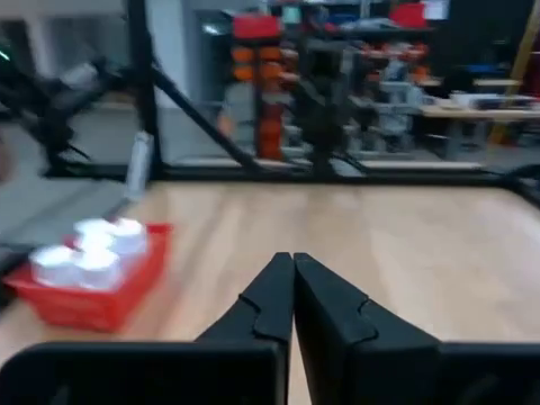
What's the distance from my viewpoint to the surface at (x=181, y=97), in inches? Tell me briefly.
=> The camera depth at the surface at (x=181, y=97) is 29.0 inches.
What's the camera depth reading for the surface at (x=493, y=204), in inches? Answer in a sentence.
=> From where the picture was taken, the surface at (x=493, y=204) is about 25.8 inches away.
I want to know how far the surface at (x=447, y=39) is from the camera. [inches] Answer in a sentence.
=> As far as I can tell, the surface at (x=447, y=39) is 144.5 inches from the camera.
